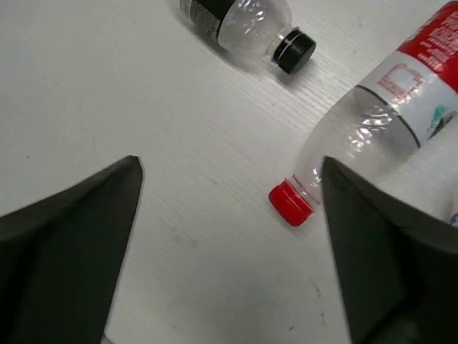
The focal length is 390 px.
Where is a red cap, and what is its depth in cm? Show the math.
Position in the image: (285, 200)
Opposite edges: (274, 187), (304, 220)
Size in pixels = √((304 - 274)² + (220 - 187)²) = 45 px
Physical size ≈ 3.1 cm
Distance from the camera = focal length · physical size / size in pixels = 390 · 3.1 / 45 = 26.9 cm
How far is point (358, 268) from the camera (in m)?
0.10
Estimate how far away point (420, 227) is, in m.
0.08
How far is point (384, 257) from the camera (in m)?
0.08
